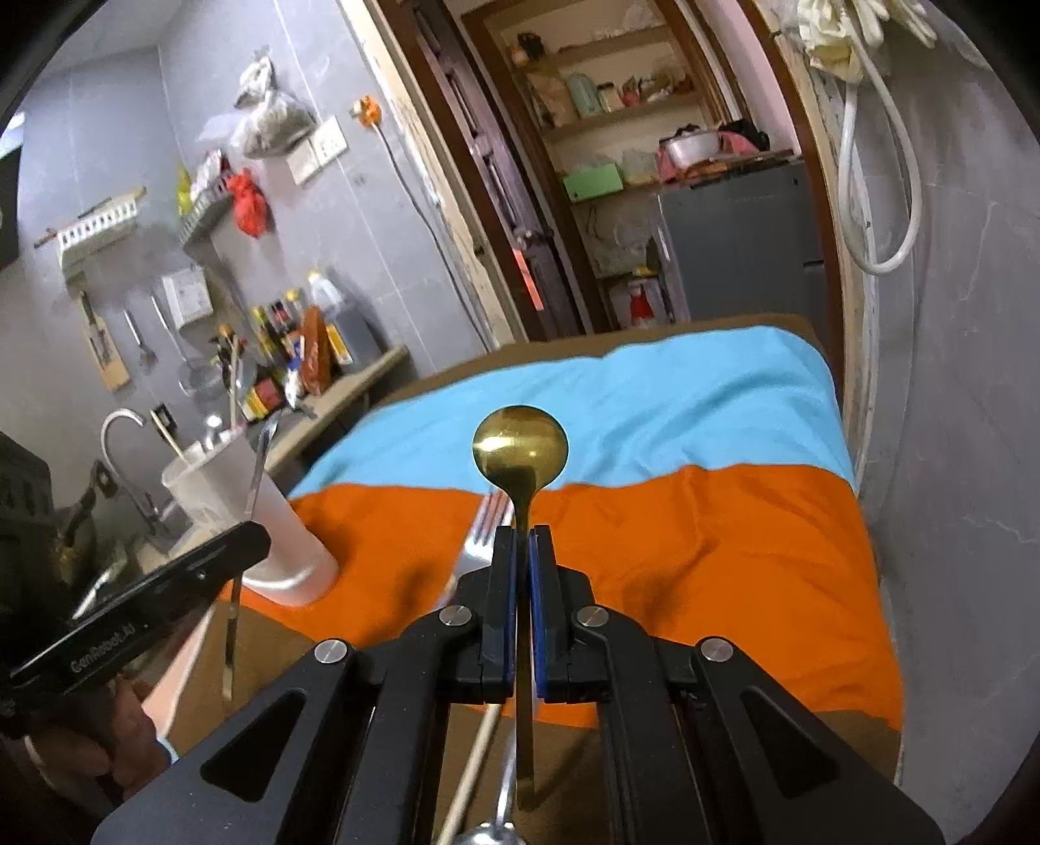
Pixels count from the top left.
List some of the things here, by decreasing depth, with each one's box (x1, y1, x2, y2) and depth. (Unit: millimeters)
1. green box: [563, 162, 624, 203], 1501 mm
2. metal pot: [664, 129, 720, 170], 926 mm
3. red plastic bag: [718, 131, 760, 155], 881 mm
4. clear plastic bottle: [284, 288, 307, 328], 861 mm
5. clear plastic bottle: [308, 270, 382, 373], 800 mm
6. red plastic bag: [227, 168, 268, 238], 680 mm
7. silver spoon: [202, 414, 225, 453], 303 mm
8. silver fork: [433, 489, 514, 610], 260 mm
9. white cup: [162, 430, 338, 606], 248 mm
10. orange and blue cloth: [244, 326, 902, 731], 210 mm

